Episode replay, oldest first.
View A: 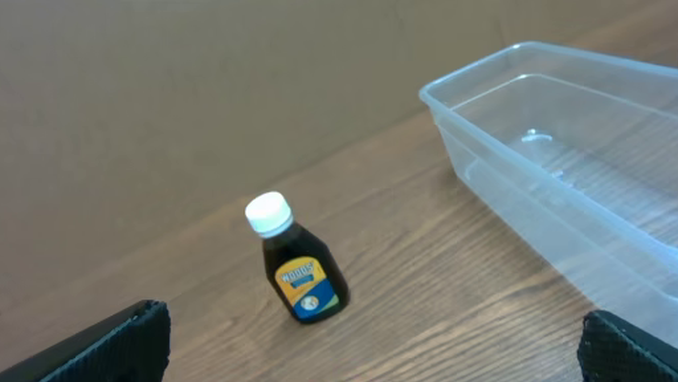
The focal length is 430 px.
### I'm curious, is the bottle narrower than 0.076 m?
yes

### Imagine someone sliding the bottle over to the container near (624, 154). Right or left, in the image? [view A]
right

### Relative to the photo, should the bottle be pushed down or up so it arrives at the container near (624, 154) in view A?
up

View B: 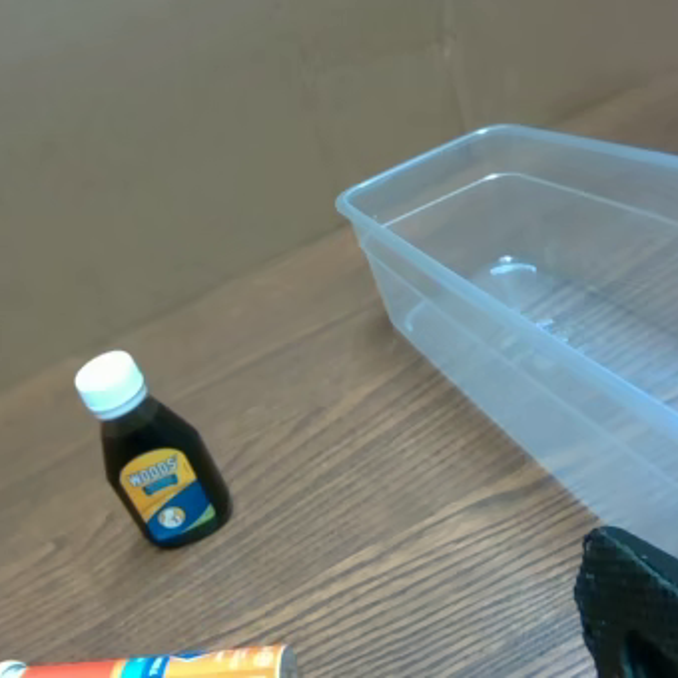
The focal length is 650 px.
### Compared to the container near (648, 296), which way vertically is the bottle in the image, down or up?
down

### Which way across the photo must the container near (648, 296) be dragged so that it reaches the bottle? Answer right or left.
left

